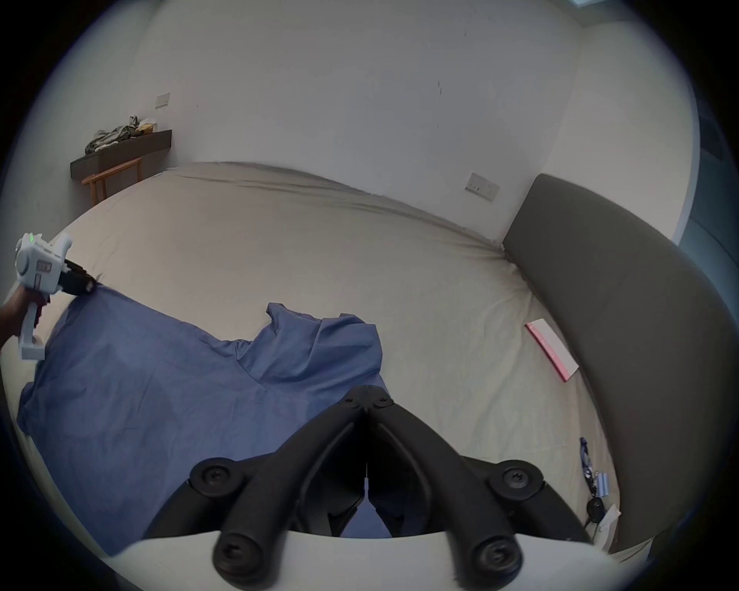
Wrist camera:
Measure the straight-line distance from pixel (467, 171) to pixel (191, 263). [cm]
I get 117.8 cm.
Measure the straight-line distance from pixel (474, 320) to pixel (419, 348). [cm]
I get 19.5 cm.
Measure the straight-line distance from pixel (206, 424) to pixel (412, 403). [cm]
I get 27.0 cm.
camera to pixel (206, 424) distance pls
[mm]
175 mm, roughly.
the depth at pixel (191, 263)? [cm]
Approximately 34.6 cm.
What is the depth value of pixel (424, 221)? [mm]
It's 929 mm away.
